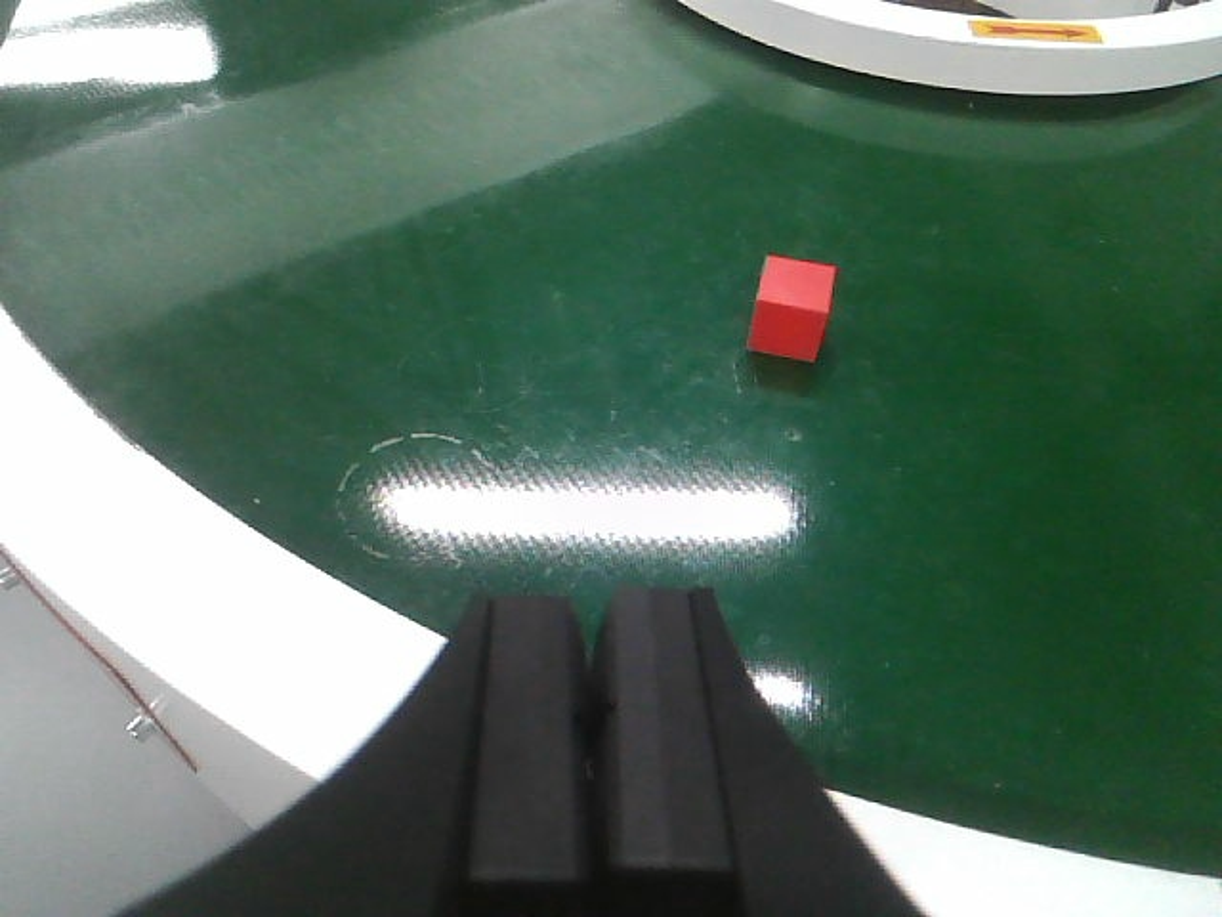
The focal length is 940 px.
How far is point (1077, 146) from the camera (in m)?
0.593
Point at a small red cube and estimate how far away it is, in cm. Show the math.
Location: (791, 316)
Edges: (783, 355), (802, 259)
Size in the image = sqrt((802 - 783)^2 + (355 - 259)^2) = 98 px
Physical size ≈ 4.8 cm
Depth = focal length * physical size / size in the image = 940 * 4.8 / 98 = 46.0 cm
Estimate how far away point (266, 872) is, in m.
0.066
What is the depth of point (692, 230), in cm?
53.5
